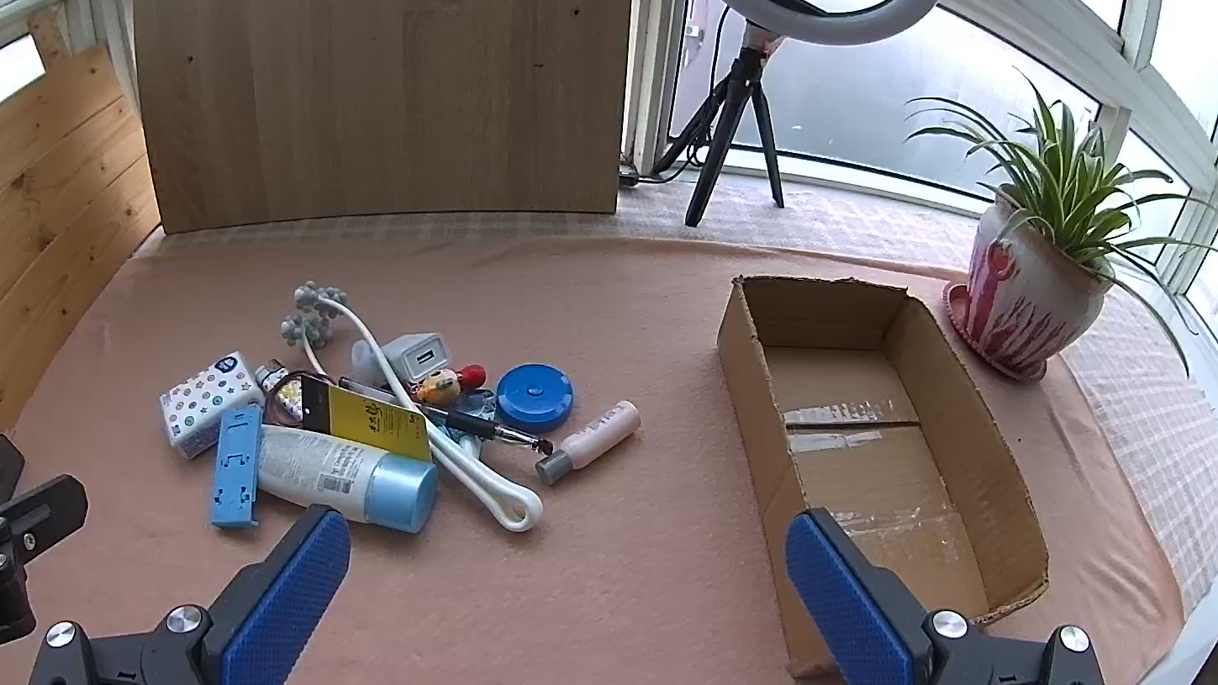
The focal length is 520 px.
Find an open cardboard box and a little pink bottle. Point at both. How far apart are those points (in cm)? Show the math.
Open cardboard box: at (756, 415), depth ≈ 29.8 cm
Little pink bottle: at (597, 436), depth ≈ 30.6 cm
Gap across the image ≈ 9.8 cm
Depth gap = 30.6 - 29.8 = 0.8 cm
Straight-line distance = √(gap across the image² + depth gap²) = √(9.8² + 0.8²) = 9.8 cm
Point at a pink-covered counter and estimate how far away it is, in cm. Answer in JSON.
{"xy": [564, 617], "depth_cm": 24.5}
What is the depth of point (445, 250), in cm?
46.0
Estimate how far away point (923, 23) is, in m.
0.469
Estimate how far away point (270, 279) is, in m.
0.428
